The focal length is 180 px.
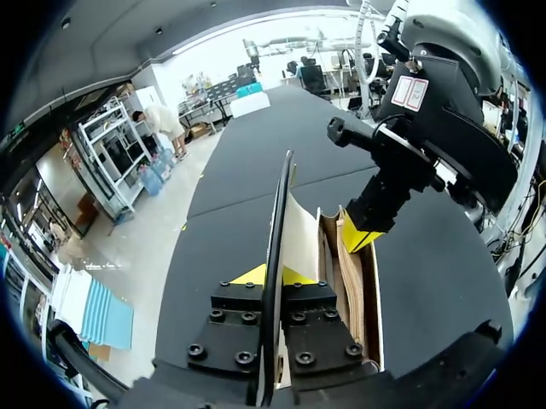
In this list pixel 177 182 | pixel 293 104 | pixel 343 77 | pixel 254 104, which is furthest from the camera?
pixel 343 77

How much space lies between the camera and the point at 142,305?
1138 mm

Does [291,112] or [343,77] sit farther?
[343,77]

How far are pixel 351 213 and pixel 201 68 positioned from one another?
5944 millimetres

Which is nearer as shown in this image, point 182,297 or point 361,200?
point 361,200

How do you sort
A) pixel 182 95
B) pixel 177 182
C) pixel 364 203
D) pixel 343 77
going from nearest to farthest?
pixel 364 203, pixel 177 182, pixel 343 77, pixel 182 95

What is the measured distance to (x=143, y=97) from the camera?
3088 mm

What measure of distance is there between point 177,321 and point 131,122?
170.14 inches

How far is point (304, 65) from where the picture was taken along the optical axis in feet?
12.016

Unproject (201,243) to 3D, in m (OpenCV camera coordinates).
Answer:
(-0.173, 0.099, 0.410)

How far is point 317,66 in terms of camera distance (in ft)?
11.437

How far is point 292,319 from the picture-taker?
6.6 centimetres

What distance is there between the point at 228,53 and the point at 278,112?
190.92 inches

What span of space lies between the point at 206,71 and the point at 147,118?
8.469 ft

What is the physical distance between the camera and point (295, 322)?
6.5 cm

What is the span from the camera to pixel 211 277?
33.1cm

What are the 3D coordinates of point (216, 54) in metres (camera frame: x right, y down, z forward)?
(-1.663, -4.371, 3.762)

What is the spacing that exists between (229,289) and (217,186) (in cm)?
53.5

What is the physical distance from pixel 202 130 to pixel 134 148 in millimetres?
2228

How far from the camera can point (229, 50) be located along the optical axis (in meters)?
3.753

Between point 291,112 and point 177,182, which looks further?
point 177,182

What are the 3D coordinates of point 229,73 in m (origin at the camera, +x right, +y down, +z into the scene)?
(-1.265, -3.803, 4.218)

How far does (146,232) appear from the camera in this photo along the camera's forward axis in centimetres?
196.4
